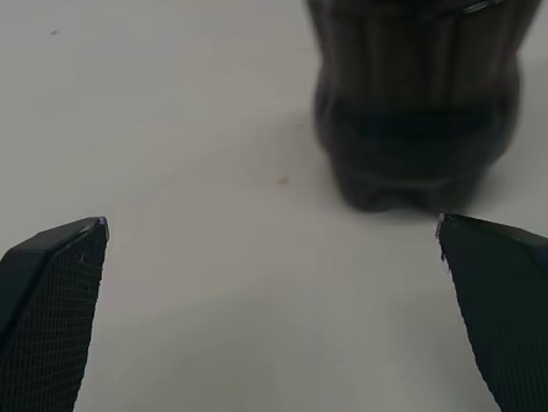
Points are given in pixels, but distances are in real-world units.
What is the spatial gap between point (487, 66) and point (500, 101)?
0.60 inches

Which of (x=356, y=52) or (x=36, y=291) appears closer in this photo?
(x=36, y=291)

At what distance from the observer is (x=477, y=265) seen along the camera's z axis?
0.091m

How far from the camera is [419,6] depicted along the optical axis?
0.115 meters

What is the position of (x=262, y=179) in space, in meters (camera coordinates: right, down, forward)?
(-0.004, -0.010, 0.183)

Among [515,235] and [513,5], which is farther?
[513,5]

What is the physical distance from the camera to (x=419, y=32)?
0.394ft

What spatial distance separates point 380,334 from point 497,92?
7.4 cm

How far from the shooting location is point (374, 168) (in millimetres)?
149

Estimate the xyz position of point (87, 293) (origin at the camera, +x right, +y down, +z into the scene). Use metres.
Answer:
(-0.034, 0.016, 0.089)

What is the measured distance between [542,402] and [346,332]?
5.6cm

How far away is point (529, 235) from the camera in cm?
8.7

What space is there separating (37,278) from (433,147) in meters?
0.110

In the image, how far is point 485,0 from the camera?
0.116 metres

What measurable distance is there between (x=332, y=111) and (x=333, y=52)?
1.9 centimetres

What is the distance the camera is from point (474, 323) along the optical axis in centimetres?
9.2

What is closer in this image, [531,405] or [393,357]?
[531,405]

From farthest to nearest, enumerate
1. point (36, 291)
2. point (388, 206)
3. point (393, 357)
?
point (388, 206) → point (393, 357) → point (36, 291)

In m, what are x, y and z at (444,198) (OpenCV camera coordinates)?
(0.052, -0.002, 0.157)

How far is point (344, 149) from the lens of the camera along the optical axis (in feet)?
0.497

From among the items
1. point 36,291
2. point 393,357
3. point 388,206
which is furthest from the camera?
point 388,206

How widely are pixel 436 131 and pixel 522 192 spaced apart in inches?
1.83

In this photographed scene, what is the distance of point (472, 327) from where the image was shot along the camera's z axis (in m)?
0.093
